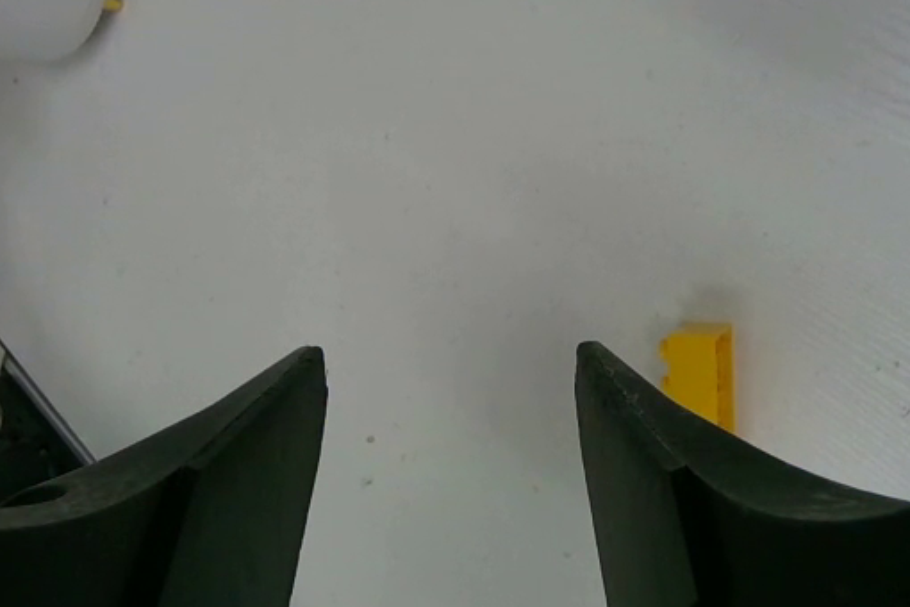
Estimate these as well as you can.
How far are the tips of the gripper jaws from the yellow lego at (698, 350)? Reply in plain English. 159 millimetres.
